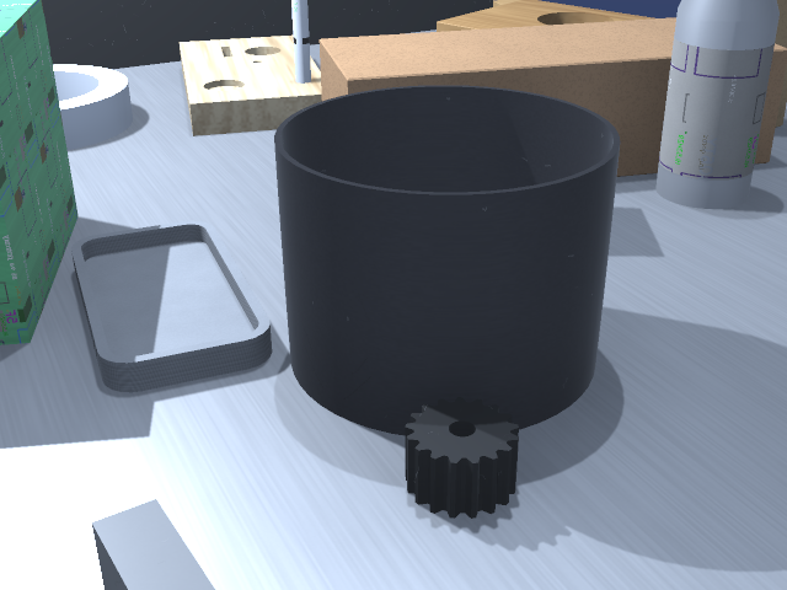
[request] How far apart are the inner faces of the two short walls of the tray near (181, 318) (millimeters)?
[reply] 107
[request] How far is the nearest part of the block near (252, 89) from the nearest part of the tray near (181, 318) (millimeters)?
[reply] 159
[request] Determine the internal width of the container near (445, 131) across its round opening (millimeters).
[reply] 109
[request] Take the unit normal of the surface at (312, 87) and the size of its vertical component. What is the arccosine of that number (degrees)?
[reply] 2
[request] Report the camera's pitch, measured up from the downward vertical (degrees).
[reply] 63
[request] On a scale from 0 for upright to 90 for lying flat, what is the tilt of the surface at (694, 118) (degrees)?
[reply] 0
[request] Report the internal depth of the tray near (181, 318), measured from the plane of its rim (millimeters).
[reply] 8
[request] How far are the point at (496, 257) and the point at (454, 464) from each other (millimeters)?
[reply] 61
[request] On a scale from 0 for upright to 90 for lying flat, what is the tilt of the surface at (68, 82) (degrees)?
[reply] 0
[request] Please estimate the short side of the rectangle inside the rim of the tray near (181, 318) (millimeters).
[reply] 53
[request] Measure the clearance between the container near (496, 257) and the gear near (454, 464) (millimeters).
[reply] 5
